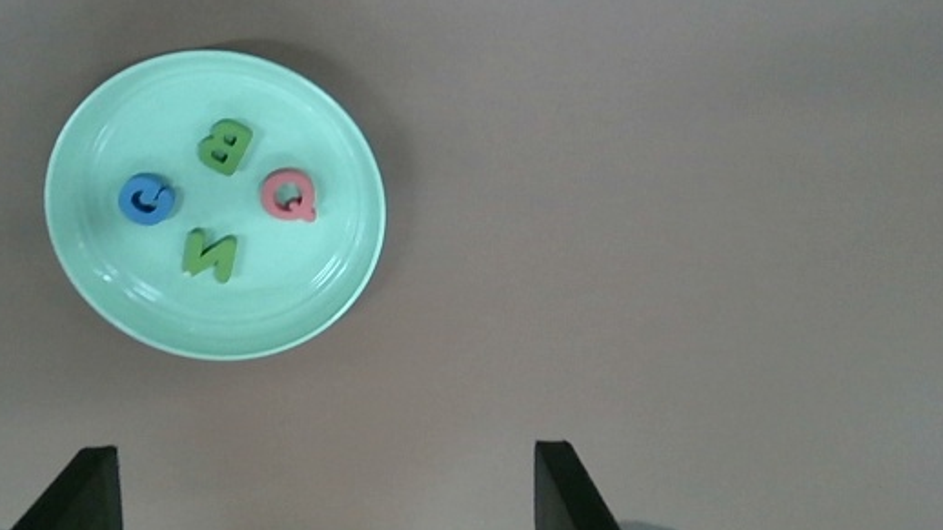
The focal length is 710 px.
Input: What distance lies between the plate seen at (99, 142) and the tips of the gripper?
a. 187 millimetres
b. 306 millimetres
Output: b
